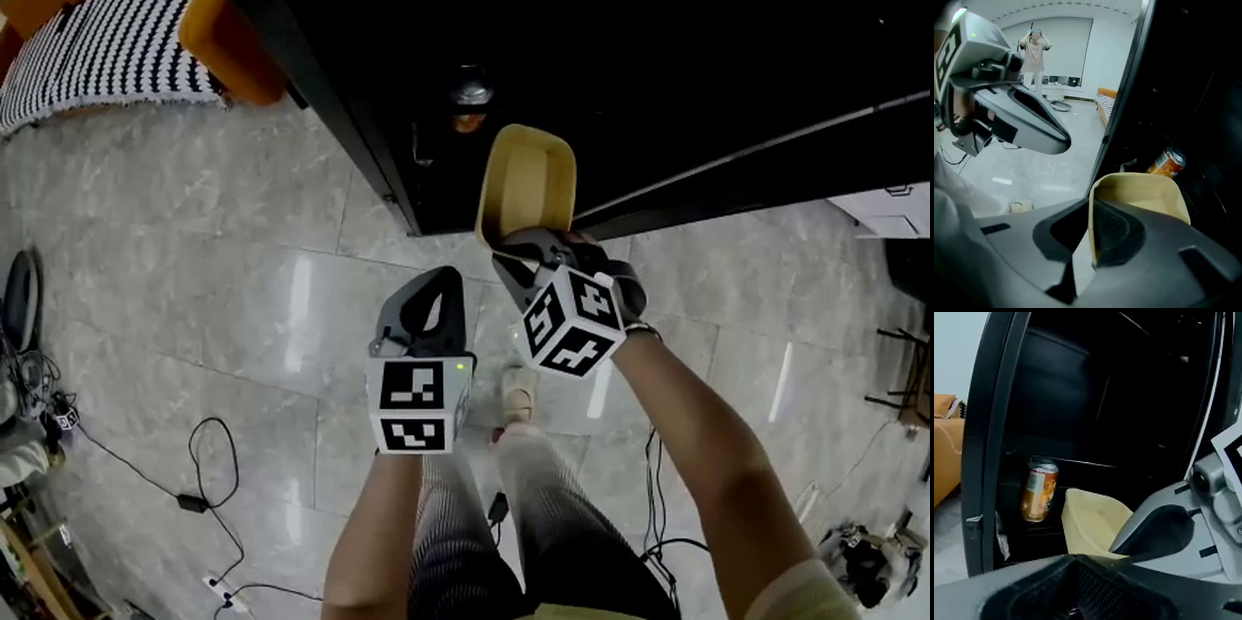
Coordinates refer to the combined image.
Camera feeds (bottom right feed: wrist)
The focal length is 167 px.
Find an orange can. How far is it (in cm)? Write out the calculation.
Position in the image: (1040, 489)
Endpoints: (1024, 488), (1053, 494)
Apparent size = sqrt((1053 - 1024)^2 + (494 - 488)^2) = 30 px
Real size: about 5.3 cm
Depth = focal length * real size / apparent size = 167 * 5.3 / 30 = 29.5 cm
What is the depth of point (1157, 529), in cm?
15.4
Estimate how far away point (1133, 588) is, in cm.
6.2
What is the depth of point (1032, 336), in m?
0.35
